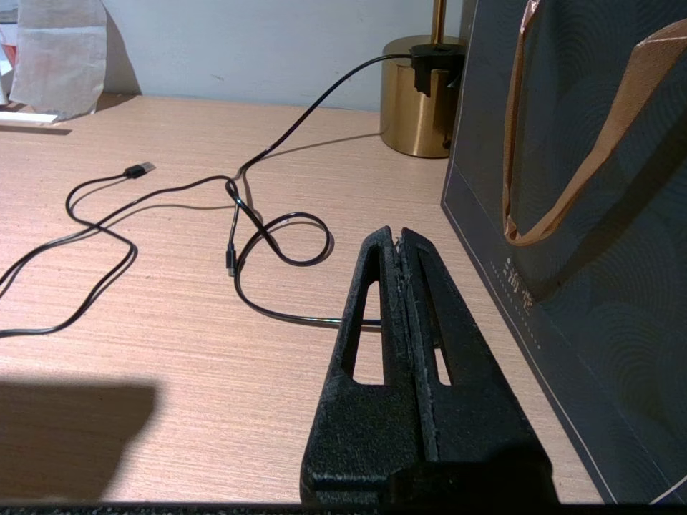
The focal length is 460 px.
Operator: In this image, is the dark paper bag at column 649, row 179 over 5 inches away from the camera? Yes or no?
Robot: yes
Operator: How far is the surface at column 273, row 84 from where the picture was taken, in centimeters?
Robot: 68.4 centimeters
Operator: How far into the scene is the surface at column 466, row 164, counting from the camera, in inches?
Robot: 17.5 inches
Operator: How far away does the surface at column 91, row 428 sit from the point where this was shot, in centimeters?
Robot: 31.4 centimeters
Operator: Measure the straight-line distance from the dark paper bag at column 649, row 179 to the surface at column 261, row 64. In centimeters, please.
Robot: 57.2 centimeters
